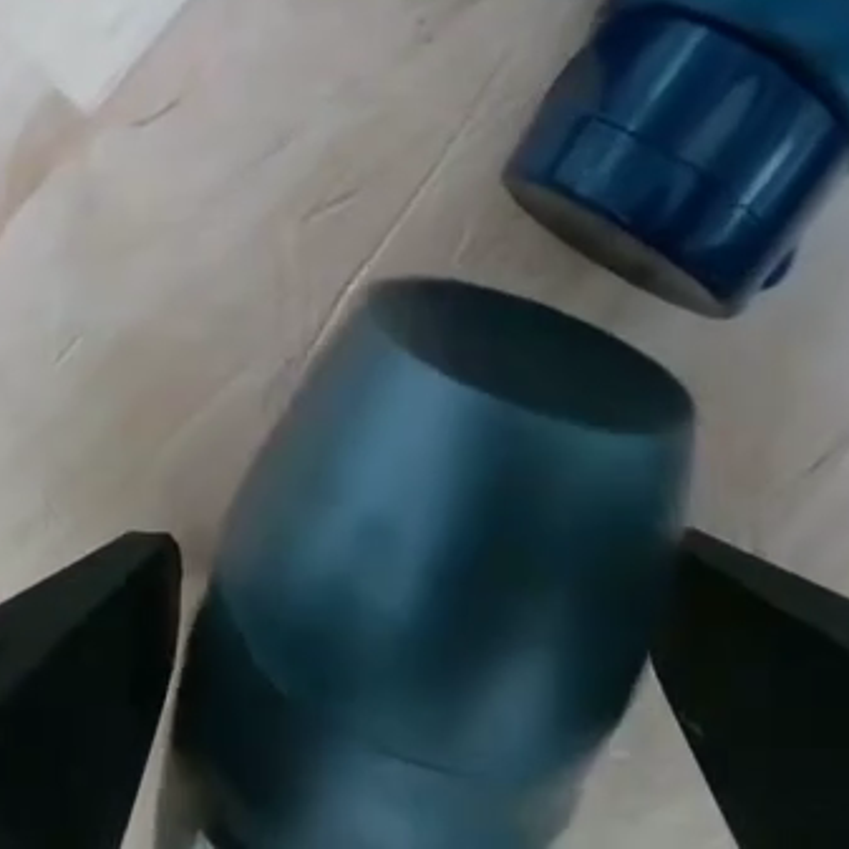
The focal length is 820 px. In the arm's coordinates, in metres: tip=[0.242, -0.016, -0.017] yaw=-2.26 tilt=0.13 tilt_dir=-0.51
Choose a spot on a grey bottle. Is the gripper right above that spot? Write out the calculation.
Grey bottle: at (442, 560)
Going straight down, the gripper lands at: (409, 546)
Offset right in the picture ≈ 0.000 m
Offset up in the picture ≈ 0.012 m
Picture right, in the arm's axes = (cos(yaw), sin(yaw)) = (cos(-2.26), sin(-2.26)) = (-0.636, -0.772)
Picture up, in the arm's axes = (-sin(yaw), cos(yaw)) = (0.772, -0.636)
Move = offset right × picture right + offset up × picture up = 0.000 × (-0.636, -0.772) + 0.012 × (0.772, -0.636) = (0.009, -0.008) m
Target = tip + move = (0.242, -0.016) + (0.009, -0.008) = (0.251, -0.024) m
Length of the move = √(0.009² + (-0.008)²) = 0.012 m
Lined up (within 0.02 m)? 0.012 < 0.02, so yes
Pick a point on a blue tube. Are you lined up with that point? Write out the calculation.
Blue tube: at (782, 69)
Going straight down, the gripper lands at: (409, 546)
Offset right in the picture ≈ 0.029 m
Offset up in the picture ≈ 0.055 m
Picture right, in the arm's axes = (cos(yaw), sin(yaw)) = (cos(-2.26), sin(-2.26)) = (-0.636, -0.772)
Picture up, in the arm's axes = (-sin(yaw), cos(yaw)) = (0.772, -0.636)
Move = offset right × picture right + offset up × picture up = 0.029 × (-0.636, -0.772) + 0.055 × (0.772, -0.636) = (0.024, -0.057) m
Target = tip + move = (0.242, -0.016) + (0.024, -0.057) = (0.266, -0.073) m
Length of the move = √(0.024² + (-0.057)²) = 0.062 m
Lined up (within 0.02 m)? 0.062 ≥ 0.02, so no
